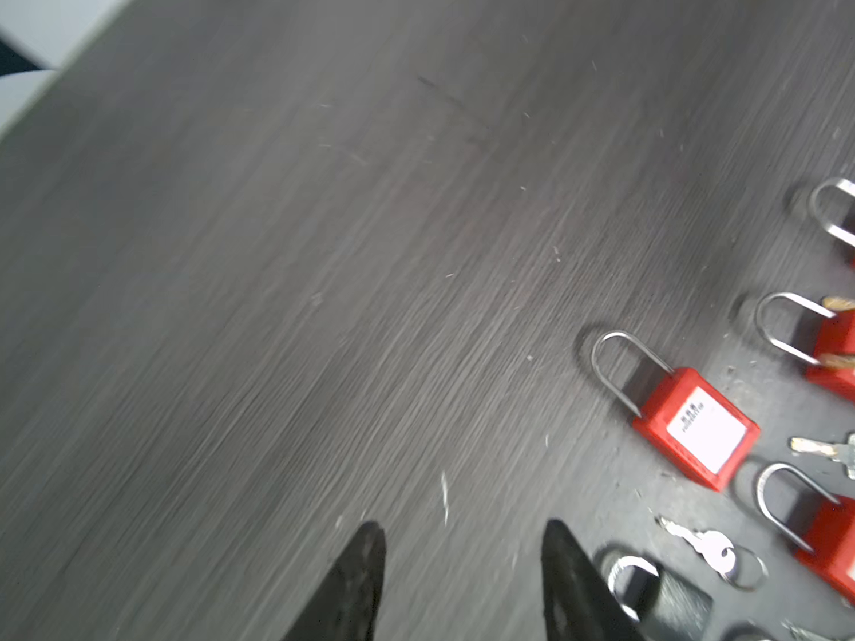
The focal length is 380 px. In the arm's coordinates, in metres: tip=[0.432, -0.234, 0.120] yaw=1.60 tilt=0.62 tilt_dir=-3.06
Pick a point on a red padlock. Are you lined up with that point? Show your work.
Red padlock: pixel (695, 426)
Spot straight below the gripper: (463, 463)
Offset right in the picture ≈ 0.117 m
Offset up in the picture ≈ 0.019 m
Picture right, in the arm's axes = (cos(yaw), sin(yaw)) = (cos(1.60), sin(1.60)) = (-0.029, 1.000)
Picture up, in the arm's axes = (-sin(yaw), cos(yaw)) = (-1.000, -0.029)
Move = offset right × picture right + offset up × picture up = 0.117 × (-0.029, 1.000) + 0.019 × (-1.000, -0.029) = (-0.022, 0.116) m
New position = tip + move = (0.432, -0.234) + (-0.022, 0.116) = (0.410, -0.118) m
Length of the move = √((-0.022)² + 0.116²) = 0.118 m
Lined up (within 0.02 m)? 0.118 ≥ 0.02, so no
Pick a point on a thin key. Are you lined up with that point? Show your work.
Thin key: pixel (710, 543)
Spot straight below the gripper: (463, 463)
Offset right in the picture ≈ 0.129 m
Offset up in the picture ≈ -0.040 m
Picture right, in the arm's axes = (cos(yaw), sin(yaw)) = (cos(1.60), sin(1.60)) = (-0.029, 1.000)
Picture up, in the arm's axes = (-sin(yaw), cos(yaw)) = (-1.000, -0.029)
Move = offset right × picture right + offset up × picture up = 0.129 × (-0.029, 1.000) + (-0.040) × (-1.000, -0.029) = (0.036, 0.130) m
New position = tip + move = (0.432, -0.234) + (0.036, 0.130) = (0.468, -0.104) m
Length of the move = √(0.036² + 0.130²) = 0.135 m
Lined up (within 0.02 m)? 0.135 ≥ 0.02, so no
